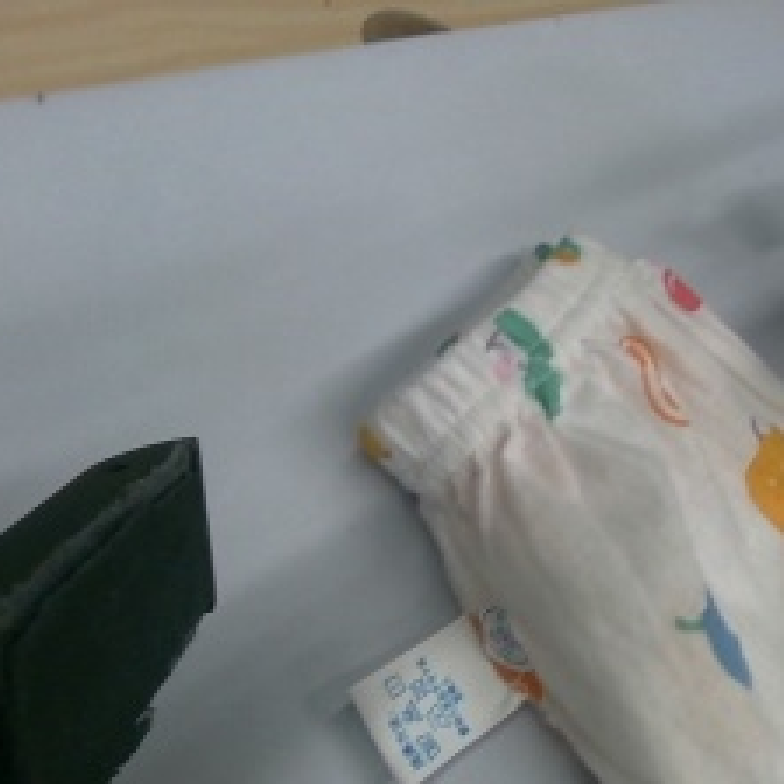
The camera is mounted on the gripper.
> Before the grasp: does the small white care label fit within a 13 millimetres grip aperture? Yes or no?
no
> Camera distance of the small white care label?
Approximately 143 millimetres.
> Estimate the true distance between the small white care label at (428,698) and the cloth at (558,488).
47 millimetres
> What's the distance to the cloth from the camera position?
Looks like 147 millimetres.
